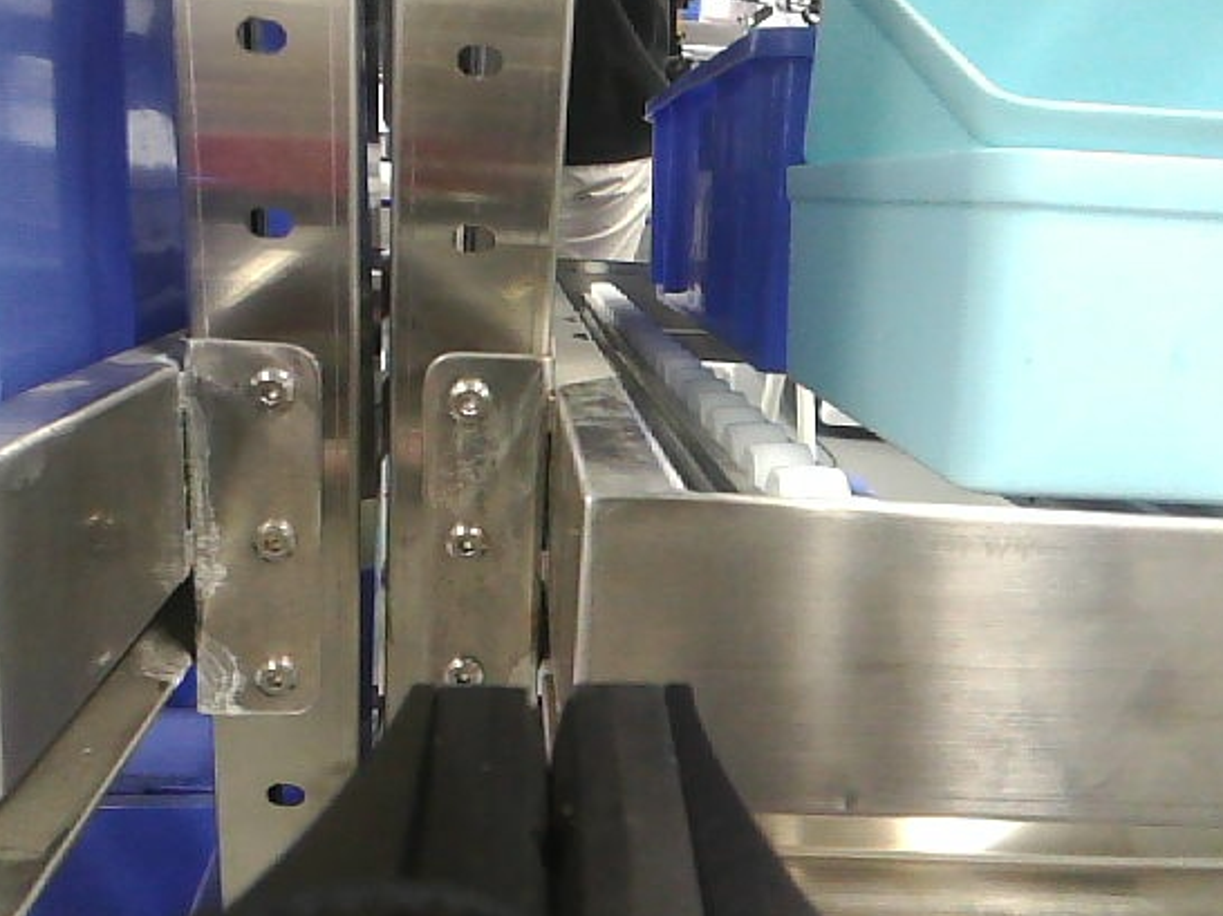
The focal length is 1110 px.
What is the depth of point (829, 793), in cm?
24.5
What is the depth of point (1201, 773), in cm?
24.8
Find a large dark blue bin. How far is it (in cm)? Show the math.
Position in the image: (731, 119)
Endpoints: (708, 327), (734, 46)
Apparent size = √((734 - 708)² + (327 - 46)²) = 282 px
True size ≈ 16.3 cm
Distance from the camera = focal length × true size / apparent size = 1110 × 16.3 / 282 = 64.2 cm
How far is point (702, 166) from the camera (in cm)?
71.9
